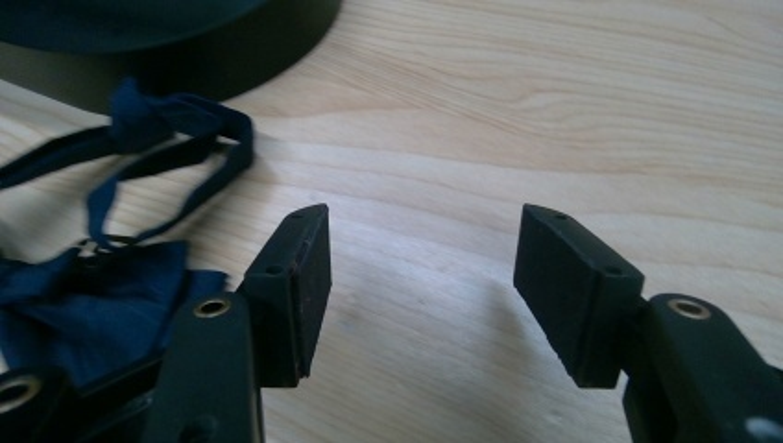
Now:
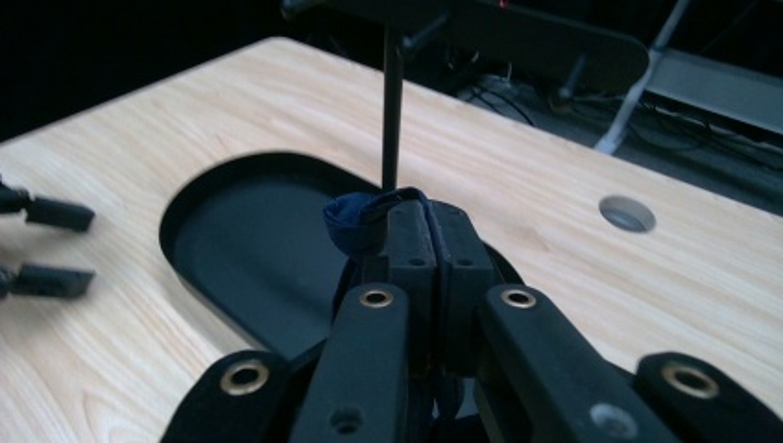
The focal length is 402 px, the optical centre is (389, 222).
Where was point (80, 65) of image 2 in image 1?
out of view
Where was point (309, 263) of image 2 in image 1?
out of view
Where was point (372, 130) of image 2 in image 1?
out of view
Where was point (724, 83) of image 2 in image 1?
out of view
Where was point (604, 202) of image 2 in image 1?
out of view
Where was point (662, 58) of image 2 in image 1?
out of view
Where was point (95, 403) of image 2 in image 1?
out of view
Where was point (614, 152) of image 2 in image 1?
out of view
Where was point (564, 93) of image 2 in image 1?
out of view
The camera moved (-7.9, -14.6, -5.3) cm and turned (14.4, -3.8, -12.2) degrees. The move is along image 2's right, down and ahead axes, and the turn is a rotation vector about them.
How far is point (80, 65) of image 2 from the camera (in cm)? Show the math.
Match in image 1: out of view, so can't triangulate
Depth by eye ≈ 80.7 cm
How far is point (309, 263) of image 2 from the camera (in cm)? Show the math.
Match in image 1: out of view, so can't triangulate
Depth by eye ≈ 31.4 cm
